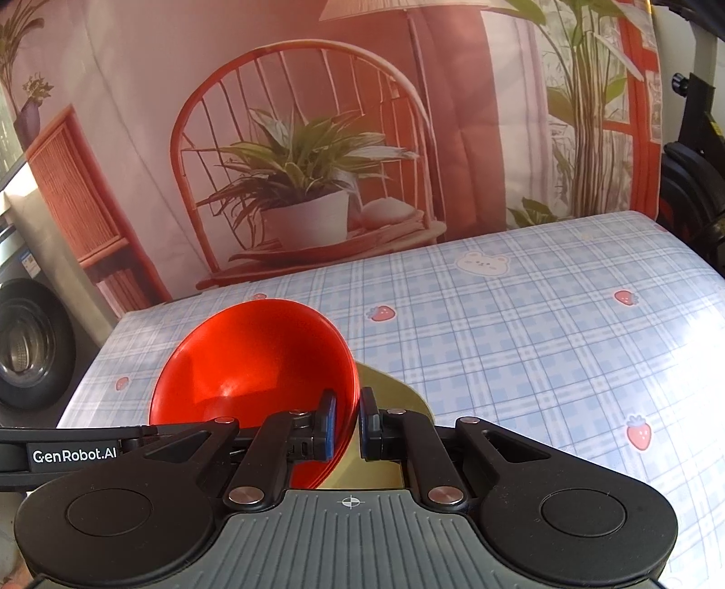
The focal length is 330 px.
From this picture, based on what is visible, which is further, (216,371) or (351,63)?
(351,63)

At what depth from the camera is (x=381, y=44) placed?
0.35 metres

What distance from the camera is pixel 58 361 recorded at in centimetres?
95.3

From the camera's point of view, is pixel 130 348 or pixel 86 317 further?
pixel 86 317

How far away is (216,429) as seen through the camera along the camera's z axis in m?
0.09

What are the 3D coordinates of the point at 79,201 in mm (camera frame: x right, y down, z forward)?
(-510, -219, 471)

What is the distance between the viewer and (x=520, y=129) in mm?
425

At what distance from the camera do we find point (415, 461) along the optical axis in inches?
2.73

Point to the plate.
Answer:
[390, 390]

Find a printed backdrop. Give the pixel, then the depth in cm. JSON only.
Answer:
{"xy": [317, 136], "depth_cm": 44.4}

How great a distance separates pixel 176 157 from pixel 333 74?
27.3 cm

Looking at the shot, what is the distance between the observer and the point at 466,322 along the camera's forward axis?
1.036 feet

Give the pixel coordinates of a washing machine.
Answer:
(27, 345)

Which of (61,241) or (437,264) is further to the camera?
(61,241)

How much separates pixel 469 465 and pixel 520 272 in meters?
0.33

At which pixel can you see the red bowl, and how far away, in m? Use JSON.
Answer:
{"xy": [254, 363], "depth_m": 0.184}

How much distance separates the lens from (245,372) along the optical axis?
0.604 ft

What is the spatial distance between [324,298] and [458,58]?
0.39 m

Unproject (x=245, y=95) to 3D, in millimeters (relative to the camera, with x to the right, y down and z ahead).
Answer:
(-144, -315, 395)

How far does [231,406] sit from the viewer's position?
0.588 feet

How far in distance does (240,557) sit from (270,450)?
1.32 inches
